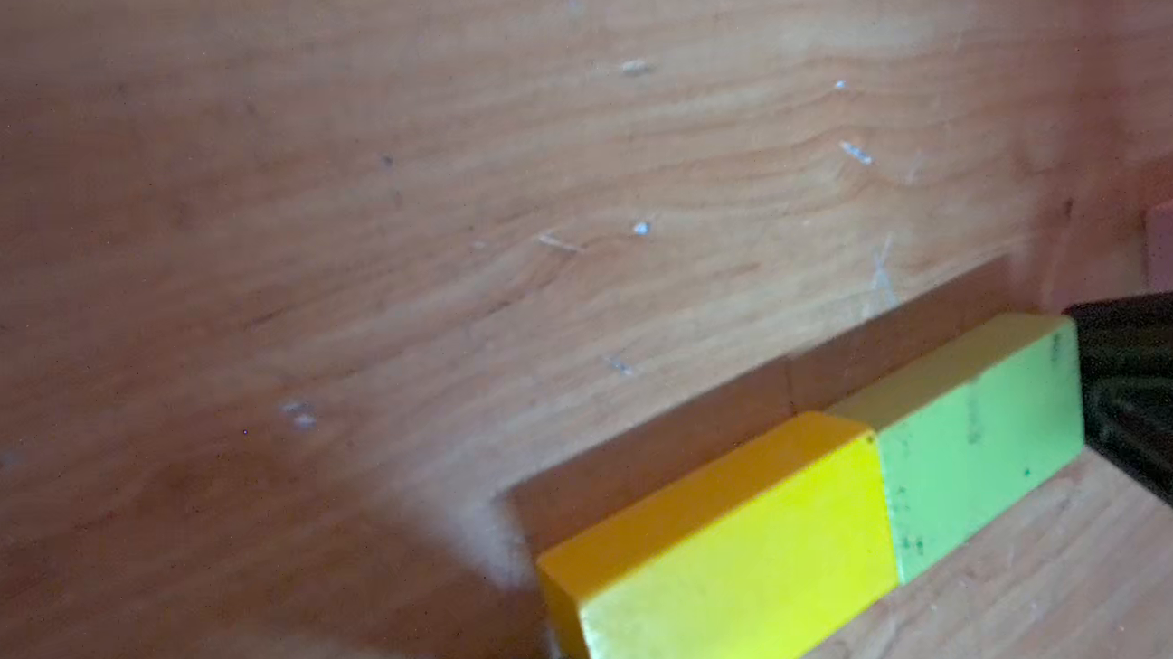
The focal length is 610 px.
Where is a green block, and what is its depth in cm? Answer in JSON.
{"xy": [976, 416], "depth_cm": 10.9}
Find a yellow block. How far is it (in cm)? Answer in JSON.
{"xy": [692, 592], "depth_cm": 8.5}
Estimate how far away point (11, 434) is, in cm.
6.2
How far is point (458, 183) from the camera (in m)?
0.079
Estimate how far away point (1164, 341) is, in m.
0.112
